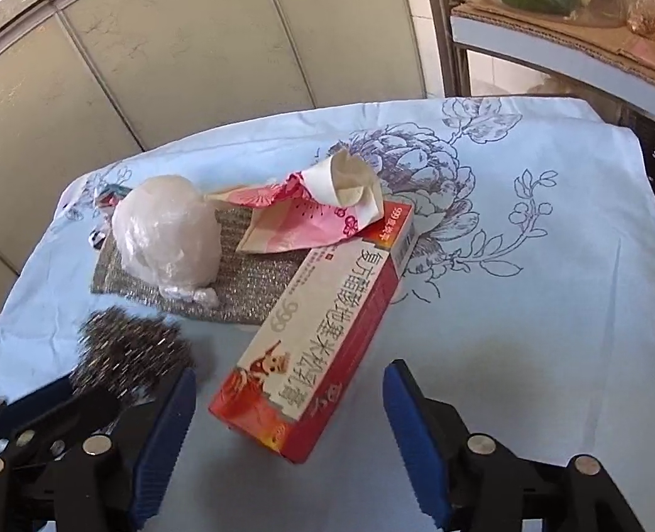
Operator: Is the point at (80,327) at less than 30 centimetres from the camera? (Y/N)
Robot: Y.
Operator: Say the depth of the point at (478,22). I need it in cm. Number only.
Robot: 34.1
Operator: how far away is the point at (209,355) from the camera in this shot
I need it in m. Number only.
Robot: 0.197
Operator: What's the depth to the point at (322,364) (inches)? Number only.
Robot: 6.0
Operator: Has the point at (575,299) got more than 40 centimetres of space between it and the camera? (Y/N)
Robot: N.
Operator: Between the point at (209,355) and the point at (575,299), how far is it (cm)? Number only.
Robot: 19.1
